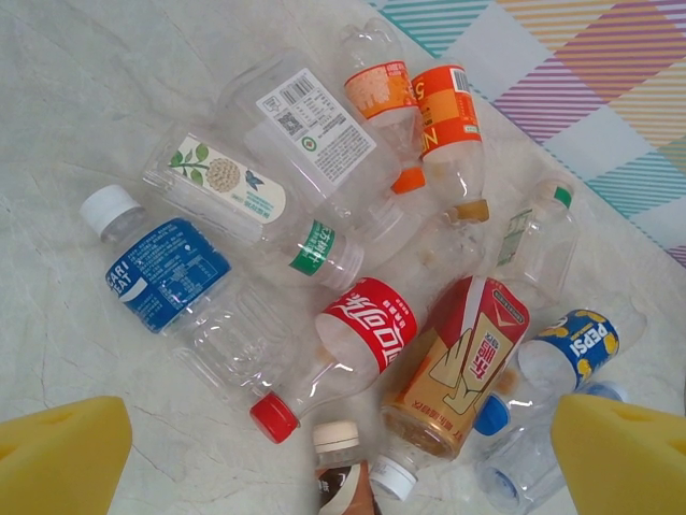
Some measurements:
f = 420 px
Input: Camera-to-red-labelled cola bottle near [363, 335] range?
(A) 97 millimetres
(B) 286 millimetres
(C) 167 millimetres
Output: (B)
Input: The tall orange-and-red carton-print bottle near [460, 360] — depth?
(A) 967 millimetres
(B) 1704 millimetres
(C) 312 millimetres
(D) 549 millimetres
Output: (C)
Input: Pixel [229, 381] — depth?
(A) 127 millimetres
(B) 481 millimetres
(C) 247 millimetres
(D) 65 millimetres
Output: (C)
